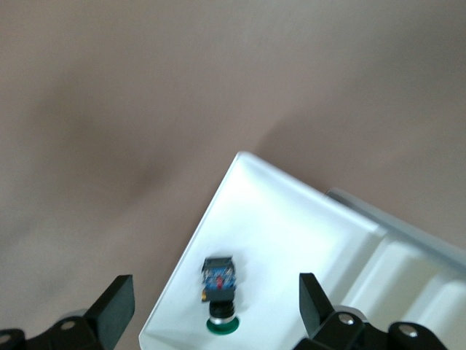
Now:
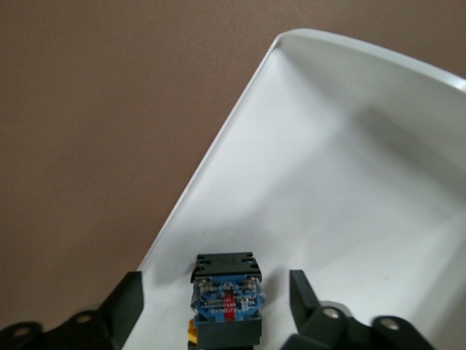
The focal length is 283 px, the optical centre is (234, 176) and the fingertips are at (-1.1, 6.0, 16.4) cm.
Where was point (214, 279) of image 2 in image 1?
[212, 269]
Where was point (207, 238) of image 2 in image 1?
[209, 250]
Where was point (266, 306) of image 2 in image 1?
[241, 285]
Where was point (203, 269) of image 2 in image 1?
[207, 265]
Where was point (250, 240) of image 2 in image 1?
[230, 251]
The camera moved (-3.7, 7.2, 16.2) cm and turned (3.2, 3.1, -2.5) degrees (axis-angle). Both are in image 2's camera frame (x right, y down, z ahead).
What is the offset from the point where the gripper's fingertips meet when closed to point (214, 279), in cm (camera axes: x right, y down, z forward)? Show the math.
In image 1: (212, 269)
Lens distortion: small
Without the rotation = (212, 269) rotated by (-3.2, -3.1, 2.5) degrees = (191, 286)
Disparity in x = 191 - 214 = -23 px
Pixels from centre = 191 - 234 = -43 px
Depth = (focal length * move right - pixels from centre * move ahead) / disparity = (283 * (-3.7) - (-43) * 16.2) / (-23) = (-1047.1 - (-696.6)) / (-23) = -350.5 / (-23) = 15.2 cm
Right of the camera = (x - centre x) * depth / focal length = (214 - 234) * 15.2 / 283 = -1.1 cm
Down from the camera = (y - centre y) * depth / focal length = (279 - 176) * 15.2 / 283 = 5.5 cm
Offset = (right, down, depth) - fingertips = (-1.1, 5.5, 15.2) - (-1.1, 6.0, 16.4) = (0.0, -0.5, -1.2) cm
Between the fingers? yes
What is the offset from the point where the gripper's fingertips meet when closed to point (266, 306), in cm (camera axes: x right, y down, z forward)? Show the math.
In image 1: (241, 285)
Lens distortion: small
Without the rotation = (241, 285) rotated by (-3.2, -3.1, 2.5) degrees = (220, 304)
Disparity in x = 220 - 266 = -46 px
Pixels from centre = 220 - 234 = -14 px
Depth = (focal length * move right - pixels from centre * move ahead) / disparity = (283 * (-3.7) - (-14) * 16.2) / (-46) = (-1047.1 - (-226.8)) / (-46) = -820.3 / (-46) = 17.8 cm
Right of the camera = (x - centre x) * depth / focal length = (266 - 234) * 17.8 / 283 = 2.0 cm
Down from the camera = (y - centre y) * depth / focal length = (306 - 176) * 17.8 / 283 = 8.2 cm
Offset = (right, down, depth) - fingertips = (2.0, 8.2, 17.8) - (-1.1, 6.0, 16.4) = (3.1, 2.2, 1.4) cm
Between the fingers? no
